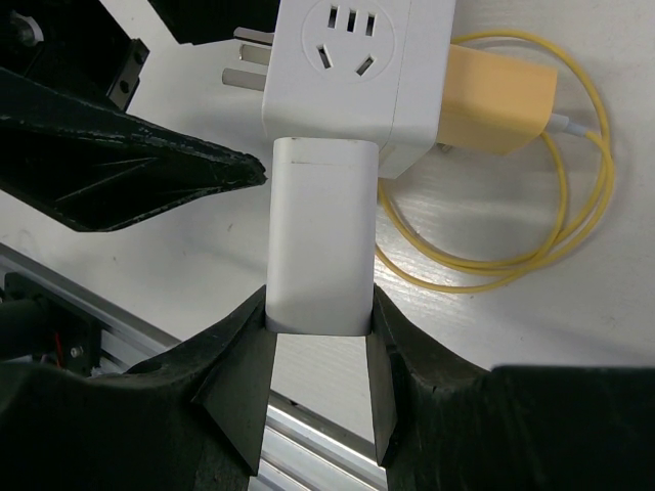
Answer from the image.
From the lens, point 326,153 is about 11.3 cm away.
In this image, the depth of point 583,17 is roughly 18.2 cm.
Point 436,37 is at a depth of 11.9 cm.
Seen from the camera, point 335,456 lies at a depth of 27.3 cm.
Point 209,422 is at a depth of 7.1 cm.
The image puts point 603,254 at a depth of 18.6 cm.
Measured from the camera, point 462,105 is 14.0 cm away.
